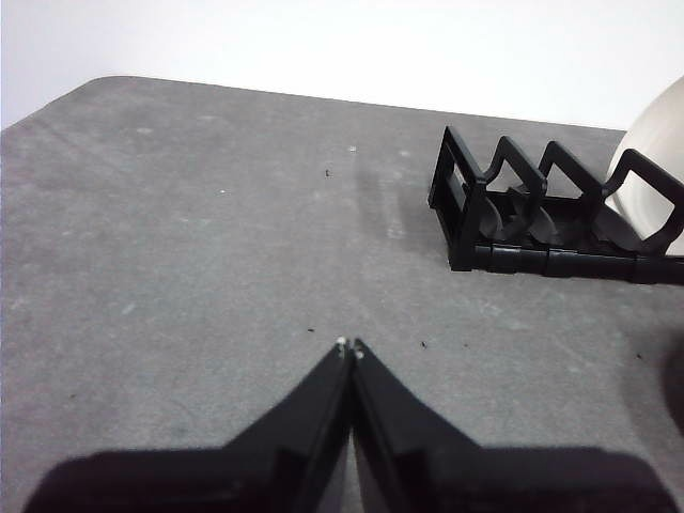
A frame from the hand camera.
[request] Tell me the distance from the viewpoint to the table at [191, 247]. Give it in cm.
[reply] 37.4 cm
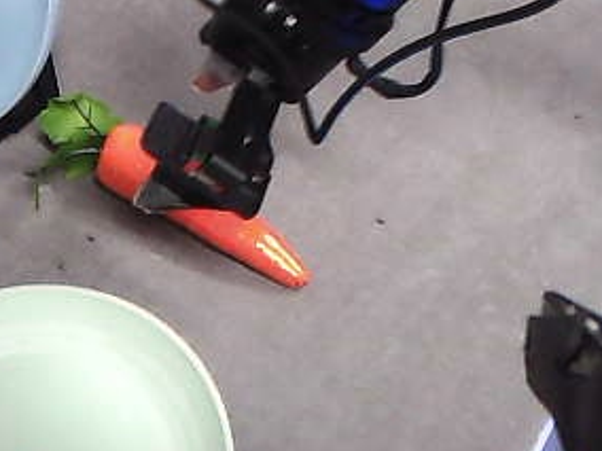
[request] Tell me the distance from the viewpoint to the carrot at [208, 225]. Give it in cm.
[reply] 52.9 cm
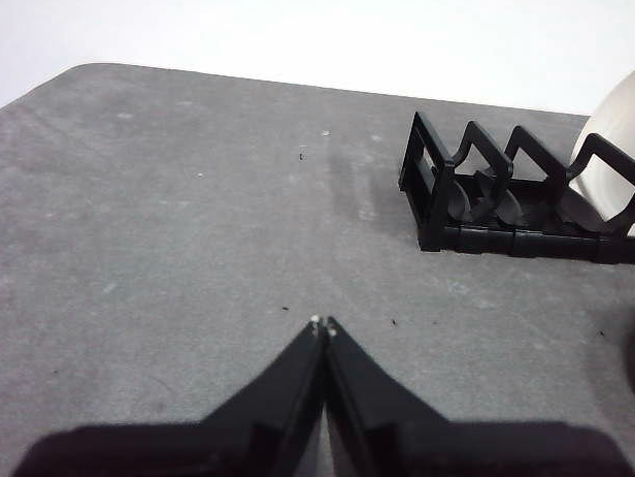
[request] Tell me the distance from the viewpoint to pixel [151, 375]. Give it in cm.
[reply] 25.9 cm
